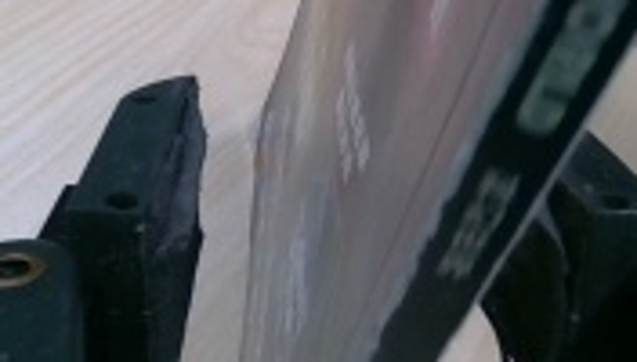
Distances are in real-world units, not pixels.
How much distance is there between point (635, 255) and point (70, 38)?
297 mm

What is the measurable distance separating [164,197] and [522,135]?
0.156 feet

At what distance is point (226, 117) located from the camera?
0.321m

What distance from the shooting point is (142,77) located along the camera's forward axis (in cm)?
32.7

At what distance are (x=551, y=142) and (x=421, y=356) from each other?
0.022 metres

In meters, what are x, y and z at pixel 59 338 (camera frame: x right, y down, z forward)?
(-0.021, 0.013, 0.064)

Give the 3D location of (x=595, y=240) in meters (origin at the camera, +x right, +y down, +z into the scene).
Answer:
(0.027, 0.006, 0.079)

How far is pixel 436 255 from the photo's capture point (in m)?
0.055

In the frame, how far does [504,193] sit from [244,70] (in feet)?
0.979

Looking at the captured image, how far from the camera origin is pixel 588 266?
79 mm

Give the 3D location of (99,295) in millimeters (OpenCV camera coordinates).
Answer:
(-22, 11, 78)

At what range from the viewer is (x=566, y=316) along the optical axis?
0.082 metres

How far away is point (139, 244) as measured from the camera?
7.7cm

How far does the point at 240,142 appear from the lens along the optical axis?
12.37 inches

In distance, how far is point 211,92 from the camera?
329 millimetres

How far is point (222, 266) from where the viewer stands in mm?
275

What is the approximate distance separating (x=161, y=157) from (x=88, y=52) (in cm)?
26.1
